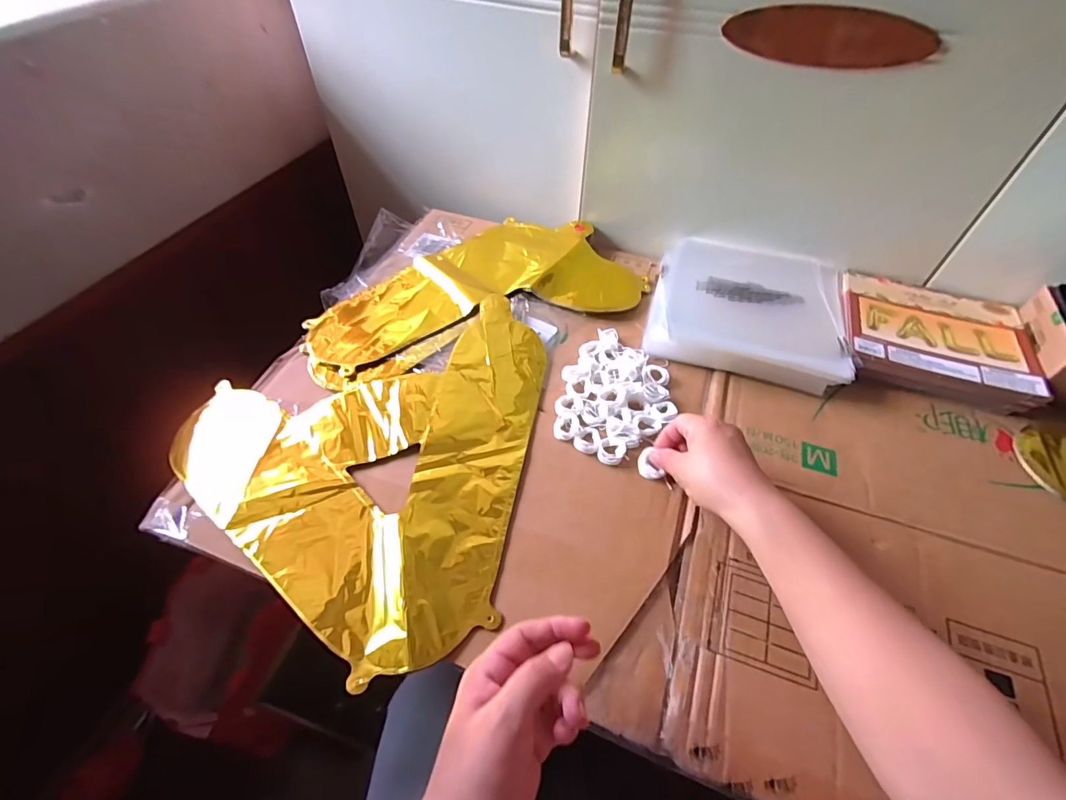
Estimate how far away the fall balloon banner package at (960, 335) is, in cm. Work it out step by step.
Opposite edges: (845, 324), (1041, 368)
Physical size ~ 24.0 cm
Apparent size = sqrt((1041 - 845)**2 + (368 - 324)**2) = 201 px
Focal length ~ 490 px
Distance = focal length * physical size / apparent size = 490 * 24.0 / 201 = 58.5 cm
